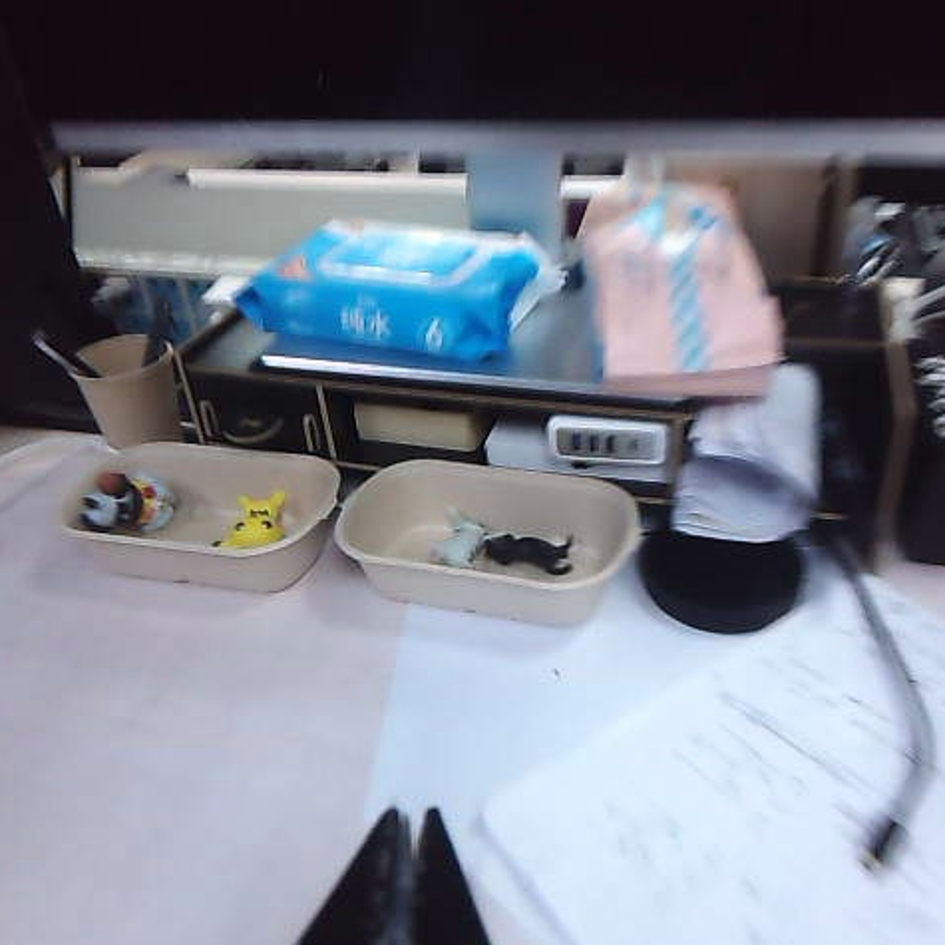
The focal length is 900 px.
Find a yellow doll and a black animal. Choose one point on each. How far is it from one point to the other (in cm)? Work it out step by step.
Yellow doll: at (259, 528), depth ≈ 62.6 cm
Black animal: at (506, 548), depth ≈ 60.2 cm
Difference across the image ≈ 17.1 cm
Depth difference = 62.6 - 60.2 = 2.4 cm
Straight-line distance = √(difference across the image² + depth difference²) = √(17.1² + 2.4²) = 17.3 cm
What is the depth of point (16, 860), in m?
0.443
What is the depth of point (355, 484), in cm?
66.7
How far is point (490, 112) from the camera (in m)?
0.563
